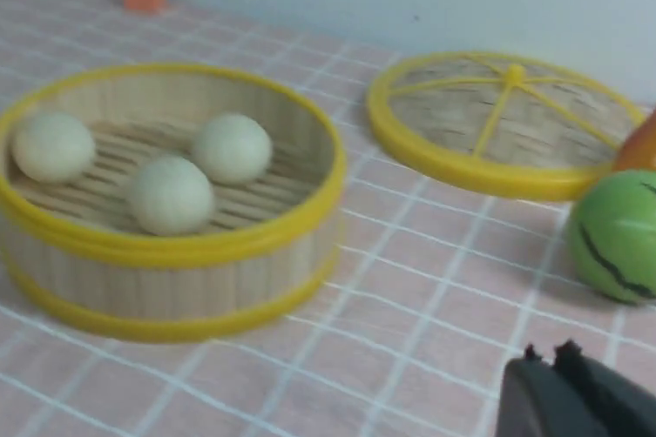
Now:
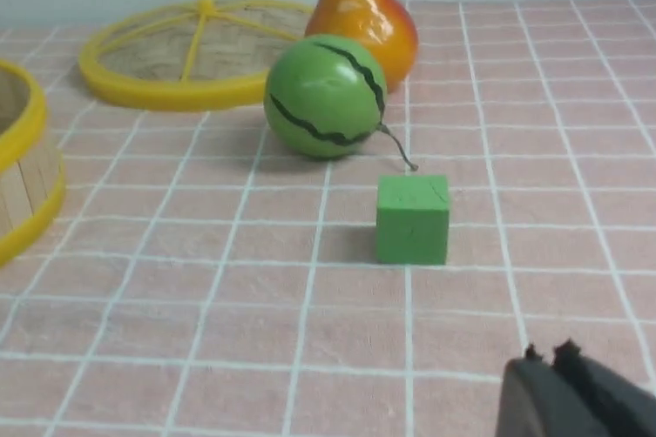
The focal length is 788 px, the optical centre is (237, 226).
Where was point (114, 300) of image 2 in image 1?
[380, 404]
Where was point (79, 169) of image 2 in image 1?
[356, 228]
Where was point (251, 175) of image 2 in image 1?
[532, 293]
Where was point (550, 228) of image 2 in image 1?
out of view
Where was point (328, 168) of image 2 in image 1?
[619, 312]
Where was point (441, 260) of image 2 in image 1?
out of view
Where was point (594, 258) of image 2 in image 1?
out of view
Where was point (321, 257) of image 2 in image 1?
hidden
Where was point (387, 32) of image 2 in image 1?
out of view
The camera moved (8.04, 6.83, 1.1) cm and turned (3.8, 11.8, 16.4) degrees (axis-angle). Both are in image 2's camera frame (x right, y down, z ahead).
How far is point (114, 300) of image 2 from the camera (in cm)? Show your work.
In image 1: (380, 404)
Lens distortion: small
Corrected for the turn = (380, 404) rotated by (-3.8, -11.8, -16.4) degrees = (271, 430)
Disparity in x = 271 - 114 = 157 px
Pixels from centre = 271 - 237 = 34 px
Depth = (focal length × move right - pixels from centre × move ahead) / disparity = (788 × 8.04 - 34 × 1.1) / 157 = (6335.52 - 37.4) / 157 = 6298.12 / 157 = 40.1 cm
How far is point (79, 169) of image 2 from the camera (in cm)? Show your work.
In image 1: (356, 228)
Lens distortion: small
Corrected for the turn = (356, 228) rotated by (-3.8, -11.8, -16.4) degrees = (198, 269)
Disparity in x = 198 - 79 = 119 px
Pixels from centre = 198 - 237 = -39 px
Depth = (focal length × move right - pixels from centre × move ahead) / disparity = (788 × 8.04 - (-39) × 1.1) / 119 = (6335.52 - (-42.9)) / 119 = 6378.42 / 119 = 53.6 cm
